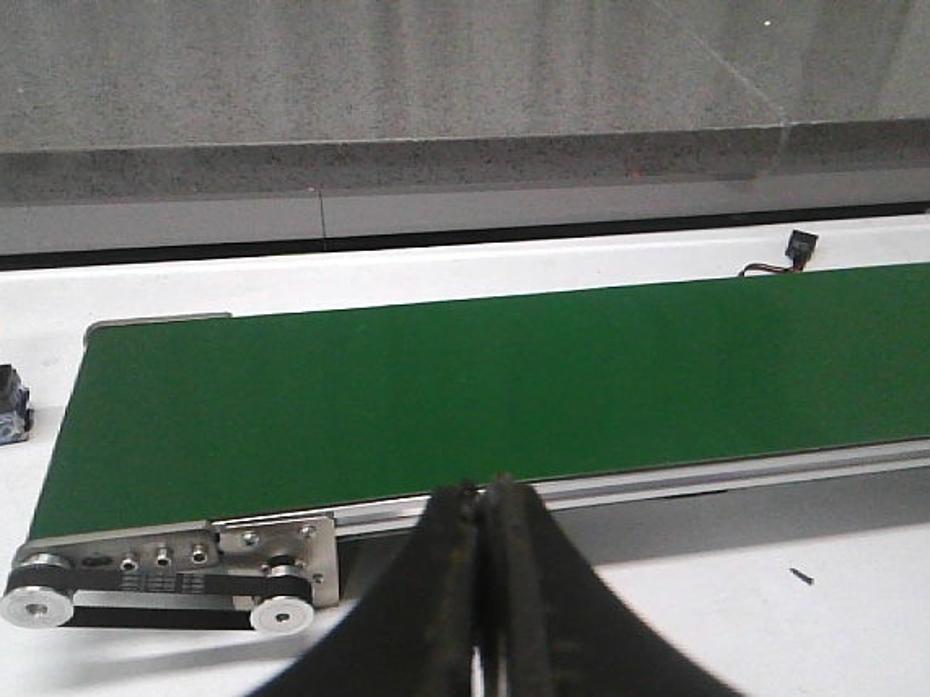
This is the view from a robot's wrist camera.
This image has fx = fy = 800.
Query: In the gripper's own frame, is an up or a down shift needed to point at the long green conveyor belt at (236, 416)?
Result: Down
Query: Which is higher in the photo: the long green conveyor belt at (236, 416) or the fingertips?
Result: The long green conveyor belt at (236, 416)
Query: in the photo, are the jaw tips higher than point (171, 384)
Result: No
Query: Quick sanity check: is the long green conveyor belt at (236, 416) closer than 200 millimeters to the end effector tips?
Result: No
